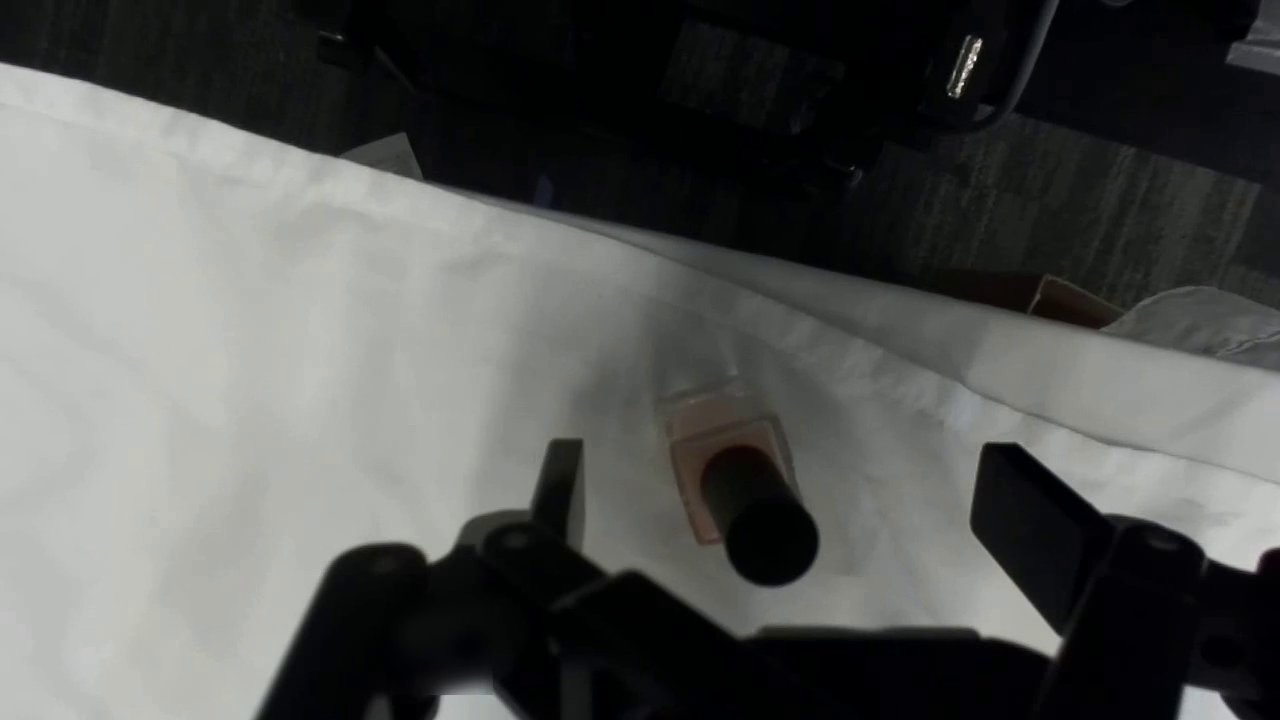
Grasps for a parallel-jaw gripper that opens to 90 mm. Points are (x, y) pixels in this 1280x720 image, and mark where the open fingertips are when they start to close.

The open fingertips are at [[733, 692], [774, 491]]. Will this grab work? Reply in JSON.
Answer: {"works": false, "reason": "finger_hits_object"}

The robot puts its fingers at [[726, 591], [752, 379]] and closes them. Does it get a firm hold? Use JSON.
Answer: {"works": true}

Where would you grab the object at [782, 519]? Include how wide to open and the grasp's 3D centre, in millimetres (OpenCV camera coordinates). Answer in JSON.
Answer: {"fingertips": [[664, 535], [820, 443]], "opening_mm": 40, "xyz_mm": [22, 28, 162]}

